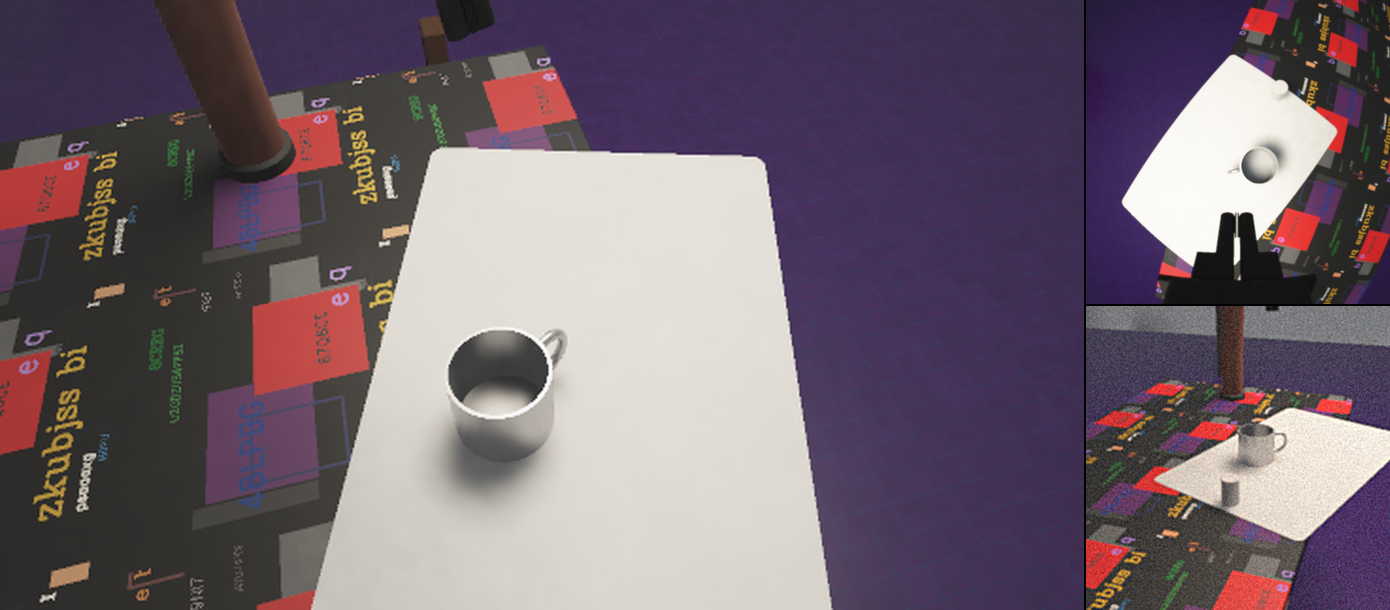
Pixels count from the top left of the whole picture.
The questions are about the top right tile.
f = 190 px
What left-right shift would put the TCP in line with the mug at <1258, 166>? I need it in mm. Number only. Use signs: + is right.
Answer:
+58
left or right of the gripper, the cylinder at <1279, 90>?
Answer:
right
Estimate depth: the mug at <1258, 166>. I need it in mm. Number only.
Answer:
532
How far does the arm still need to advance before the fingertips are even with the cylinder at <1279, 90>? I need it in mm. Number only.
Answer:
350
